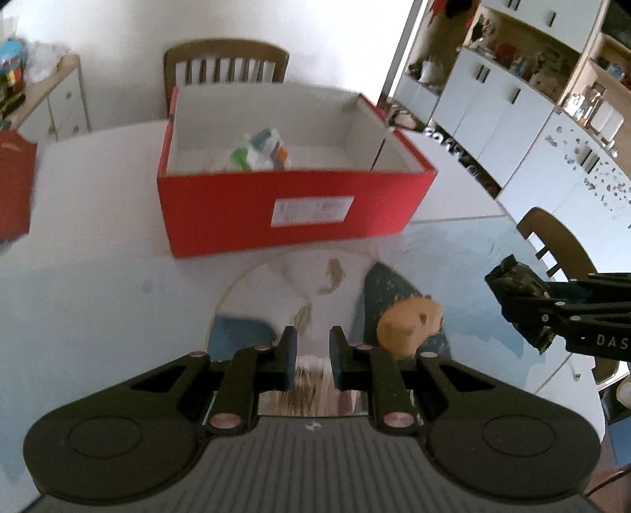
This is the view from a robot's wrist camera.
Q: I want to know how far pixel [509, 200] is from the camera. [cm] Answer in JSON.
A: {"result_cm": 166}
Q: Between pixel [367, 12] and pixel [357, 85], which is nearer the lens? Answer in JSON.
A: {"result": "pixel [367, 12]"}
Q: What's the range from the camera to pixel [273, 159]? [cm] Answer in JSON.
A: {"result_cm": 27}
